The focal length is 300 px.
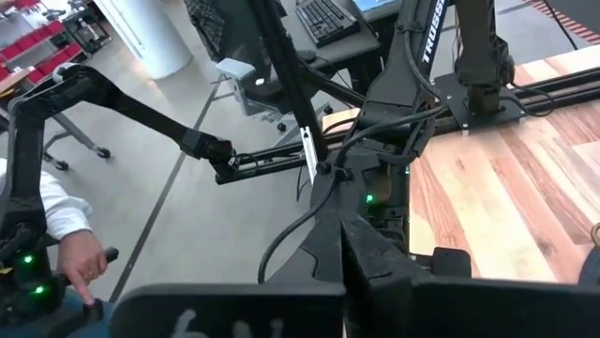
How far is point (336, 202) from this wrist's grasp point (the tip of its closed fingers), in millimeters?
186

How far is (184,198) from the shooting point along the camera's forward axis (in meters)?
2.211

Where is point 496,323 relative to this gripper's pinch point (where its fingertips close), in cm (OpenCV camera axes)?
(1.2, 0.0, -7.3)

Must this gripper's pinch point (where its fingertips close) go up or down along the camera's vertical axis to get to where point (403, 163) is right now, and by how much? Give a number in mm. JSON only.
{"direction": "up", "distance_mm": 25}

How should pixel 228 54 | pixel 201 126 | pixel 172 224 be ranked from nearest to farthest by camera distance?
pixel 228 54
pixel 172 224
pixel 201 126

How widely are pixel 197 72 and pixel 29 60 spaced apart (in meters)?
2.494

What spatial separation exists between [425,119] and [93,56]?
6292mm

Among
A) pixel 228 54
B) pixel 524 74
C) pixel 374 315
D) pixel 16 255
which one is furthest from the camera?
pixel 228 54

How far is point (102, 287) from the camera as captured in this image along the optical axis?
1.819m

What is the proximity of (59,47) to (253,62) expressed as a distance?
462.4 centimetres

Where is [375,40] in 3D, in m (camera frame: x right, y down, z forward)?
(0.221, -0.402, 0.942)

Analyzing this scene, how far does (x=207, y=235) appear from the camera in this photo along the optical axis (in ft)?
6.163

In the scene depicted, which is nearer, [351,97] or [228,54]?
[351,97]

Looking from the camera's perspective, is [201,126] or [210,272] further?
[201,126]

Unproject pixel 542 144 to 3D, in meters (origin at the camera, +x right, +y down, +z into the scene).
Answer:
(0.440, -0.049, 0.556)

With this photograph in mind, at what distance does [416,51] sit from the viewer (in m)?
0.324

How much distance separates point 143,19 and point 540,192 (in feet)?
14.038

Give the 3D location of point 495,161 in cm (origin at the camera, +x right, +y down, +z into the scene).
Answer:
(35.8, -1.6, 56.6)

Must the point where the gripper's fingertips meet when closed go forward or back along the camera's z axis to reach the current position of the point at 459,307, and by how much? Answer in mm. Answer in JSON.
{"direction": "back", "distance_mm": 74}

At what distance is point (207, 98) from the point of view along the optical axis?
3277 millimetres

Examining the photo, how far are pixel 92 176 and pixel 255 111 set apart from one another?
6.692 ft

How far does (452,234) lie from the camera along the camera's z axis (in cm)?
49.8

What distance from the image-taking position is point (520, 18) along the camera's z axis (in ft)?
8.117

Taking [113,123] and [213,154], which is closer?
[213,154]

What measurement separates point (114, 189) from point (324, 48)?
7.754 feet

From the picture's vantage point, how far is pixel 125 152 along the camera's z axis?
2990 millimetres

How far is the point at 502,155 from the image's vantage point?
57.1cm
